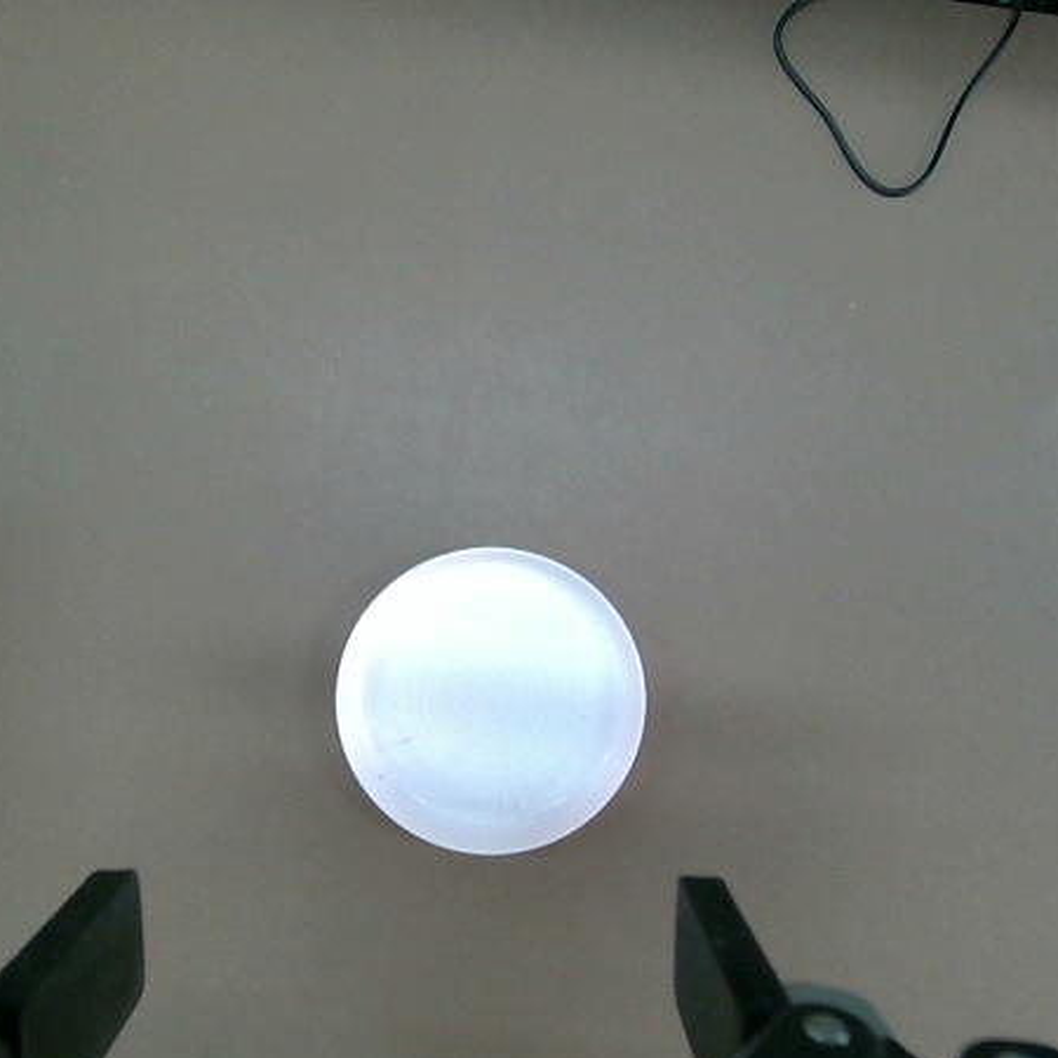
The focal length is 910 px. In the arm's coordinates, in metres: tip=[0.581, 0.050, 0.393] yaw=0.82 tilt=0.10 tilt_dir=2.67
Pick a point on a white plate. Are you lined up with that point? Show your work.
White plate: pixel (490, 680)
Where the gripper would land: (474, 657)
Gap right in the image ≈ 0.009 m
Gap up in the image ≈ -0.014 m
Image right, in the arm's axes = (cos(yaw), sin(yaw)) = (cos(0.82), sin(0.82)) = (0.682, 0.731)
Image up, in the arm's axes = (-sin(yaw), cos(yaw)) = (-0.731, 0.682)
Move = gap right × image right + gap up × image up = 0.009 × (0.682, 0.731) + (-0.014) × (-0.731, 0.682) = (0.016, -0.003) m
New position = tip + move = (0.581, 0.050) + (0.016, -0.003) = (0.597, 0.047) m
Distance to move = √(0.016² + (-0.003)²) = 0.016 m
Lined up (within 0.02 m)? 0.016 < 0.02, so yes
